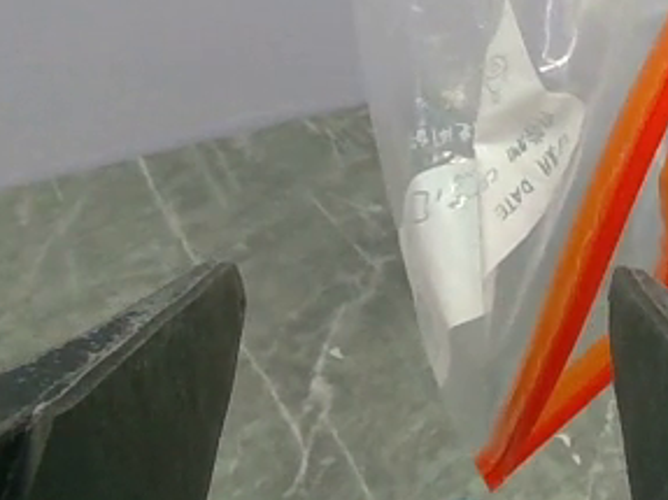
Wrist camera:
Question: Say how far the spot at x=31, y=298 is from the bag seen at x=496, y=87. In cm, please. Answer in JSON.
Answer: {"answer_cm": 40.1}

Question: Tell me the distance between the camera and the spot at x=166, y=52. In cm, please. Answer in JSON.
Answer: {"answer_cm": 68.3}

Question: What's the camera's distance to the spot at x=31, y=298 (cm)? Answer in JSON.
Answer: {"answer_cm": 57.2}

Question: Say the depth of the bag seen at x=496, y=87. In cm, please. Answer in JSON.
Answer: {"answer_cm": 24.6}

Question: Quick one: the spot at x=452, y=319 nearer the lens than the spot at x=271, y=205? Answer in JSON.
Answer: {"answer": true}

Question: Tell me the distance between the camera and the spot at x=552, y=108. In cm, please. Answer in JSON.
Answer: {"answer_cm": 23.1}

